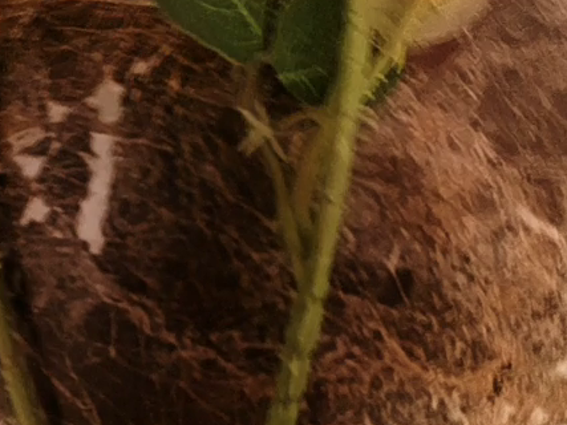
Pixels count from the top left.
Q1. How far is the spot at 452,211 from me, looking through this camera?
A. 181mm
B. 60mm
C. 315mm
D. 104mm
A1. D.

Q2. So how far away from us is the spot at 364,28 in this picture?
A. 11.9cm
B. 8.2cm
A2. B.

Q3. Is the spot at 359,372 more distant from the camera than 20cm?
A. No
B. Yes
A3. A.

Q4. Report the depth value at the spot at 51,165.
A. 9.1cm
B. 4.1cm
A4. A.

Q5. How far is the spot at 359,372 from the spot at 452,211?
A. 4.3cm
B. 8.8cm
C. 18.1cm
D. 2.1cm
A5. A.

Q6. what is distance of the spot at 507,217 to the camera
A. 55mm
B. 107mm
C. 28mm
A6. B.

